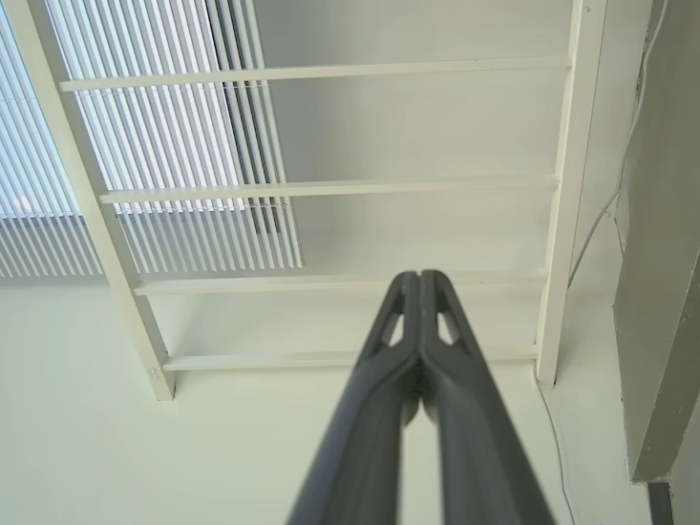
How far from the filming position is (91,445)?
1135 millimetres

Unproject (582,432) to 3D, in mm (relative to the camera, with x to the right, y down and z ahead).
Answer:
(502, 371, 973)

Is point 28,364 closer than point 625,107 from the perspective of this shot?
No

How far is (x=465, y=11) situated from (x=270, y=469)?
1.04m

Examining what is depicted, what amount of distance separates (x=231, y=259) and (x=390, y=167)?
16.32 inches

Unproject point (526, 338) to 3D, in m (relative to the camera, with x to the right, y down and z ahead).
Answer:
(0.396, 0.171, 1.018)

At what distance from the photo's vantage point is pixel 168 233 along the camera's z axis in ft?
3.55

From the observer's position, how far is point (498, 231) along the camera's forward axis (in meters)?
1.09

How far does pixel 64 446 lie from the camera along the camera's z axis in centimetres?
114.5

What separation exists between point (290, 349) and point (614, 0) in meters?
0.98

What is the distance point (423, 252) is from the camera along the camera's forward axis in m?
1.14

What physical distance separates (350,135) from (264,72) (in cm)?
32.0

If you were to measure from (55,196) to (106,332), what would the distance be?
0.35 m

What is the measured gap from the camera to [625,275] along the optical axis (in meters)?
0.95

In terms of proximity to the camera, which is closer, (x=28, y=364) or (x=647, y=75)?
(x=647, y=75)

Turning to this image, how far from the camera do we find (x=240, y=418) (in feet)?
3.60

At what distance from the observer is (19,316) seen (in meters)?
1.25

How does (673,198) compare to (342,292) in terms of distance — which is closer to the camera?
(673,198)

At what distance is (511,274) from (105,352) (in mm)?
964

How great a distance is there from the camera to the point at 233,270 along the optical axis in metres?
1.10

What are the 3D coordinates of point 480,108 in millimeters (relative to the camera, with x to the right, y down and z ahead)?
(282, -333, 976)
